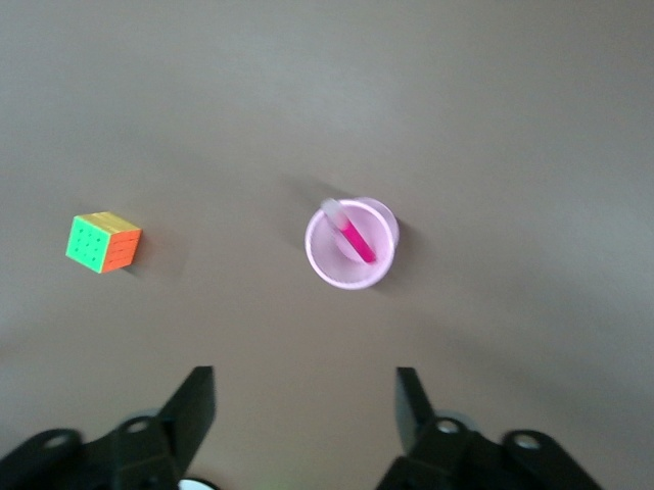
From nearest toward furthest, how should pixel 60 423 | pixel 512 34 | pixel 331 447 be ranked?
pixel 512 34, pixel 331 447, pixel 60 423

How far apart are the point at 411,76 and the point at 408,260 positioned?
213 millimetres

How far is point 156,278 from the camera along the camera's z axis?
576mm

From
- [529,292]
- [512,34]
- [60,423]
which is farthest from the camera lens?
[60,423]

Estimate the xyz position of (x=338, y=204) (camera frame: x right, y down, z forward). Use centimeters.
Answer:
(0.9, -4.4, 38.8)

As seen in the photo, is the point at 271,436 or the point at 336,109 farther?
the point at 271,436

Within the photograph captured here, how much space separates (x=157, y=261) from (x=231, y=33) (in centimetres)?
32.3

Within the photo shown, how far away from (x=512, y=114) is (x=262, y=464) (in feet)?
1.91

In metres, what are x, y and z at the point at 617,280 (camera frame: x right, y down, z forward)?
(0.316, 0.034, 0.430)

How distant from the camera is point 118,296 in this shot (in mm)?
600

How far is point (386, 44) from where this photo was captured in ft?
1.45

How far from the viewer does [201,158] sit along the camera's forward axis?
1.719 feet

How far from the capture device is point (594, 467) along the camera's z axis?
0.47 meters

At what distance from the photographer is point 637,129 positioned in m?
0.40

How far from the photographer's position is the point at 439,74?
1.427 feet

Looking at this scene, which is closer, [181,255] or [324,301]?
[324,301]

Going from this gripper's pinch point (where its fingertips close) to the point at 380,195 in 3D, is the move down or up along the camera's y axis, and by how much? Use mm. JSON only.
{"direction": "up", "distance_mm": 127}

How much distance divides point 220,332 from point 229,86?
0.33 m

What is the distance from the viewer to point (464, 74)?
429mm

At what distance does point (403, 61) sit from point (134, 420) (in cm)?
44.2

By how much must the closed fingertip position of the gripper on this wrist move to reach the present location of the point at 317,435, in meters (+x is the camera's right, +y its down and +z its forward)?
(-0.007, 0.201, 0.394)

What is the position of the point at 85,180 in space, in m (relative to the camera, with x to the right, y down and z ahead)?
(-0.358, -0.101, 0.575)

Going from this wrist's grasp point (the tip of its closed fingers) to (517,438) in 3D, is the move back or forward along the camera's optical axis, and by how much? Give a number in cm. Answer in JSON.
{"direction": "back", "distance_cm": 6.1}

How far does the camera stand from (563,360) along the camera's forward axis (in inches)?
18.09

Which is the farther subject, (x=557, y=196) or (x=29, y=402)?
(x=29, y=402)

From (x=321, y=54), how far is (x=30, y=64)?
43.0 cm

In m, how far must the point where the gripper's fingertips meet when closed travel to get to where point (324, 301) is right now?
0.35
